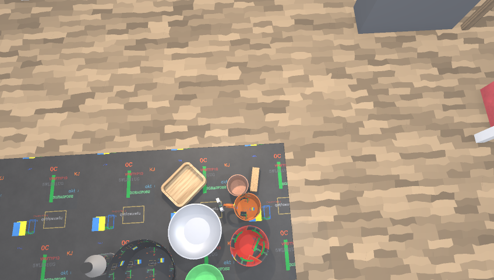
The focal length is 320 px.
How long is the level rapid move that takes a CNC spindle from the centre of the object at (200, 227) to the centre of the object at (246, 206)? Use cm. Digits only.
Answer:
18.8
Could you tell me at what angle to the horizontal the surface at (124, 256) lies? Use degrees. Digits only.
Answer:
73
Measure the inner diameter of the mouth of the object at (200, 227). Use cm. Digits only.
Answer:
17.0
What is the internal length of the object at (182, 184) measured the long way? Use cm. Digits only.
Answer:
12.2
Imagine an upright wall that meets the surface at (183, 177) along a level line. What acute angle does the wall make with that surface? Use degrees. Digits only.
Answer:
90
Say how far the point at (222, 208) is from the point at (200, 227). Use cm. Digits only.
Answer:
11.0
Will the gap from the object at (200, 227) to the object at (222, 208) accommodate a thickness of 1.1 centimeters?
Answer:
Yes
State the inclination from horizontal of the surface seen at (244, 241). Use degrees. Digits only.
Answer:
1
